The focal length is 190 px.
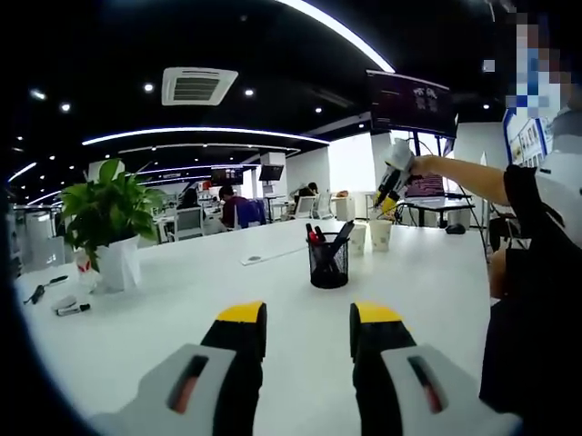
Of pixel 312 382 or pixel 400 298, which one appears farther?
pixel 400 298

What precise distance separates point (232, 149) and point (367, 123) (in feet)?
13.387

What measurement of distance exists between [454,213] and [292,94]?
10.621ft

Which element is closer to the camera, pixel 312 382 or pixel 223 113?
pixel 312 382

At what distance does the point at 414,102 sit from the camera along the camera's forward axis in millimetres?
787

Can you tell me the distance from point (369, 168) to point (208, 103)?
4.097 metres

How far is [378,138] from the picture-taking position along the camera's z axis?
4489 millimetres

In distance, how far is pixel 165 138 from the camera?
3658 millimetres

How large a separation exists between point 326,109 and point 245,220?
120.55 inches

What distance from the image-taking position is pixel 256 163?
5.919m

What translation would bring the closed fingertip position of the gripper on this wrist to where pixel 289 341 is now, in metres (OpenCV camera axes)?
(-0.017, 0.113, 0.099)

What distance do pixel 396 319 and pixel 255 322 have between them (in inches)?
2.79

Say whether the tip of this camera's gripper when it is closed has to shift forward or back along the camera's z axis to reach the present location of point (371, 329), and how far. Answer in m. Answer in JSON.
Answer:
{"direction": "back", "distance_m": 0.049}

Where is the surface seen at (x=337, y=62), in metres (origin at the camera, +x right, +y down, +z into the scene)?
(0.495, -2.313, 2.046)

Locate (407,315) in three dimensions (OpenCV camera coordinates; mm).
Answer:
(162, 148, 240)

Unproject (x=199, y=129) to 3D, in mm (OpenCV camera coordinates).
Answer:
(-2177, -1911, 3241)

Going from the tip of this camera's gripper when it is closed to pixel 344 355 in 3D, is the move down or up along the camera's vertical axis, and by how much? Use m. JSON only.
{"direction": "down", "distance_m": 0.113}

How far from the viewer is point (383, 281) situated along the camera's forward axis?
1.206 ft

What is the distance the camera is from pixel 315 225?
1112 mm

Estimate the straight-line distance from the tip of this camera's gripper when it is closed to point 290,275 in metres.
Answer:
0.328

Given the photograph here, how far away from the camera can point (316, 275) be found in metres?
0.370

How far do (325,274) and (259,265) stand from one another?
0.226 m

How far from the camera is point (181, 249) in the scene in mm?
712

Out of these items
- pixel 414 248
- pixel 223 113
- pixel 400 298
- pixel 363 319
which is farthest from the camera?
pixel 223 113

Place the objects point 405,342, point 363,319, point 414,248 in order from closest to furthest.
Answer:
point 405,342 → point 363,319 → point 414,248

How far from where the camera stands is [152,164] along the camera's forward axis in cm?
475.8

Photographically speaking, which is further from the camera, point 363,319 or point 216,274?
point 216,274
